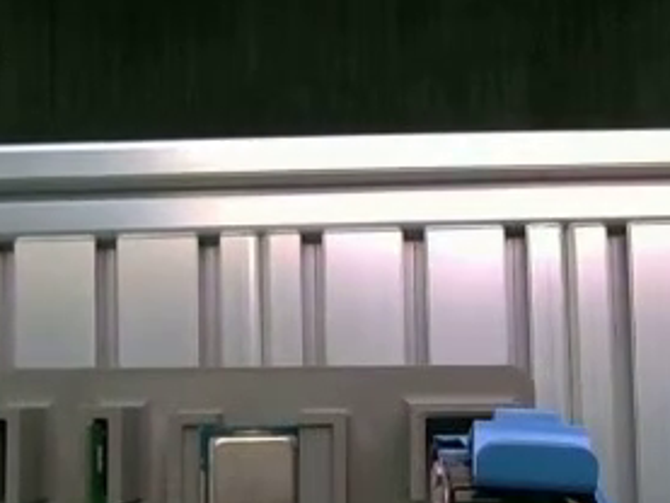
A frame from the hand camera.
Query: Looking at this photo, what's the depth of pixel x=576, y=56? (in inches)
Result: 48.1 in.
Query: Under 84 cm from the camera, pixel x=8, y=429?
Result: Yes.
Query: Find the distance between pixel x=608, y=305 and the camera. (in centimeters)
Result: 36.3 cm.
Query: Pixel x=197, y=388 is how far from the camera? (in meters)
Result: 0.362 m.
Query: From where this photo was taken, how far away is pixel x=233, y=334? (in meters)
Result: 0.373 m.
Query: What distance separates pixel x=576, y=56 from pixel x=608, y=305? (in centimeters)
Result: 92.2 cm.
